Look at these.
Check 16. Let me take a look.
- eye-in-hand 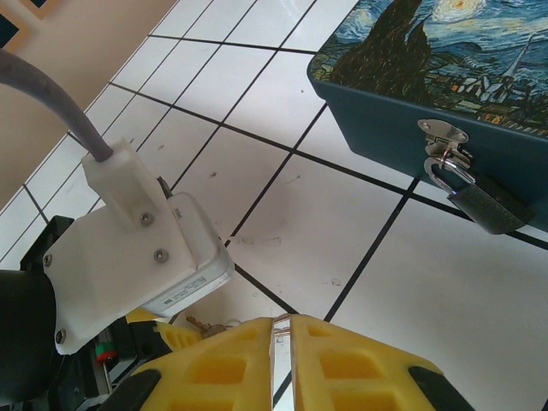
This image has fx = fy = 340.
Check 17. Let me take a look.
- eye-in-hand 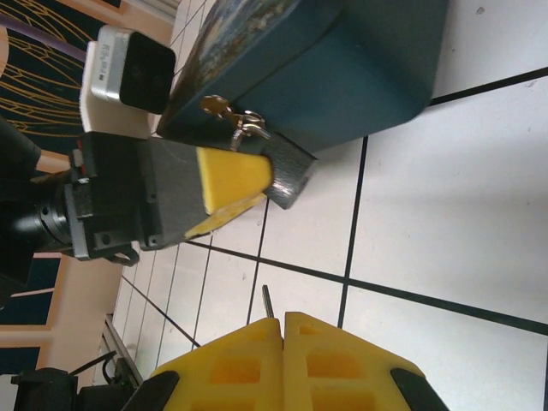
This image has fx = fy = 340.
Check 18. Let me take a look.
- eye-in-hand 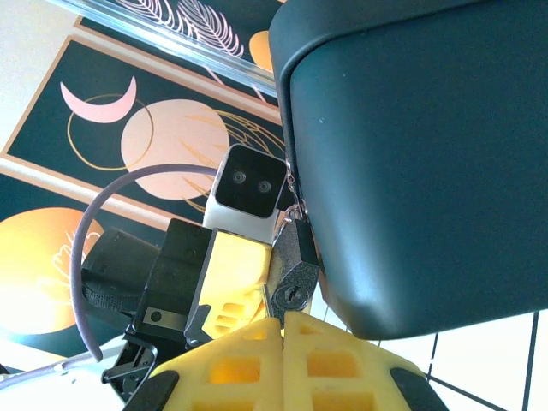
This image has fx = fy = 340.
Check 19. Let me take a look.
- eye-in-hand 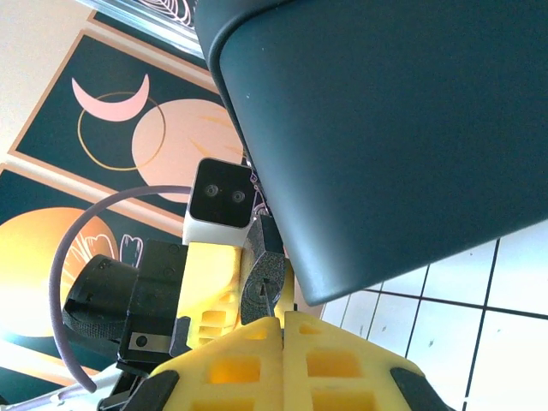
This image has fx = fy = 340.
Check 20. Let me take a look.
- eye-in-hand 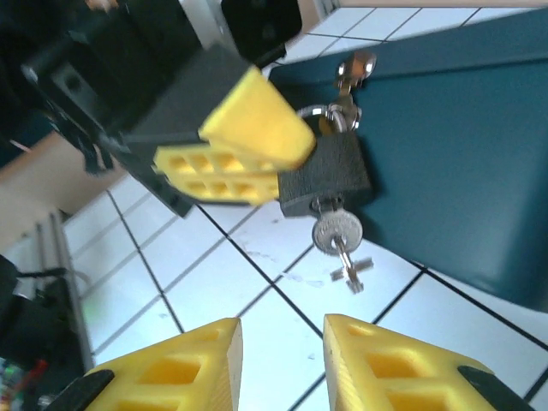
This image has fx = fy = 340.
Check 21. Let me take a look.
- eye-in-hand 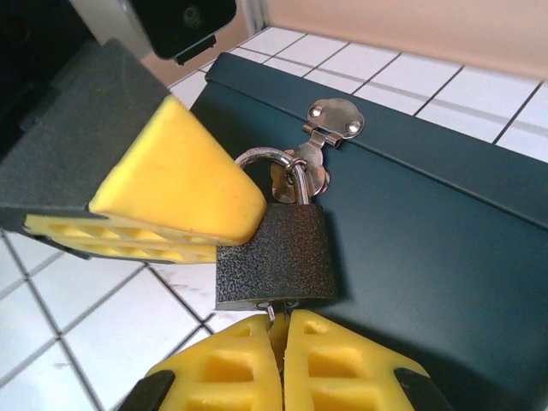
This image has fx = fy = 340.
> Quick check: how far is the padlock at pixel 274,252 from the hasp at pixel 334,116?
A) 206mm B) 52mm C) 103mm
B
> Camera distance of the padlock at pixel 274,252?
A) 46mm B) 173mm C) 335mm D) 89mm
D
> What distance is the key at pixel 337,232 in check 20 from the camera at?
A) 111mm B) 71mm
A
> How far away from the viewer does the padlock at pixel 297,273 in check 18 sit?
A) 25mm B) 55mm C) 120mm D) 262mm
C
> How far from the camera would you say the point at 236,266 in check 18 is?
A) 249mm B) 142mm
B
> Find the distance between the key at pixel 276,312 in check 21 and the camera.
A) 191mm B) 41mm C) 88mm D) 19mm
C
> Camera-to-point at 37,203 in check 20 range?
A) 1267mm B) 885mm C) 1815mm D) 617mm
D
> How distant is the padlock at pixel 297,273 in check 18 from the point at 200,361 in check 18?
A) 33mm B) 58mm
B
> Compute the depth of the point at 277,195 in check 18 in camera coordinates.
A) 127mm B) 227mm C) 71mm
B
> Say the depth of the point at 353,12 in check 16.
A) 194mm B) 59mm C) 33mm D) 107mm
A
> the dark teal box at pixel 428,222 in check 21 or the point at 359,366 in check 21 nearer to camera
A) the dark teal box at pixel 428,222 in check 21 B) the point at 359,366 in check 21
B
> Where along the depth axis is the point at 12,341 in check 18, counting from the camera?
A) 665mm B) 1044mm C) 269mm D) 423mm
A
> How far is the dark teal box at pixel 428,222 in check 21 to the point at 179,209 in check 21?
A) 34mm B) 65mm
B
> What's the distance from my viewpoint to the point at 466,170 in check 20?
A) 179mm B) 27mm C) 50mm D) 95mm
D
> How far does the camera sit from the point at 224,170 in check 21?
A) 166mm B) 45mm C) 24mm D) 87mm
D
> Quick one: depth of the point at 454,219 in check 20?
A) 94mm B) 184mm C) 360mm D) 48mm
A
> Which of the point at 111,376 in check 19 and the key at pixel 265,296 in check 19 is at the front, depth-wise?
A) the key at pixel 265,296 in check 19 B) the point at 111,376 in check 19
A
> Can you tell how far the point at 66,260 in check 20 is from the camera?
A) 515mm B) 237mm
A
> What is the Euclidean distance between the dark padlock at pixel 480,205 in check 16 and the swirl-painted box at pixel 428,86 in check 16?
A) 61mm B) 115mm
A
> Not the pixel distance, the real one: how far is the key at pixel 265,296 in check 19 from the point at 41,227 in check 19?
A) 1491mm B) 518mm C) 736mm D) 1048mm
C
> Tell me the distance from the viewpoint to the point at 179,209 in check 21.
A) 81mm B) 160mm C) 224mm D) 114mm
A
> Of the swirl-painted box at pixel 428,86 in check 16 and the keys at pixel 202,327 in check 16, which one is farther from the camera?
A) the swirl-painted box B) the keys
B
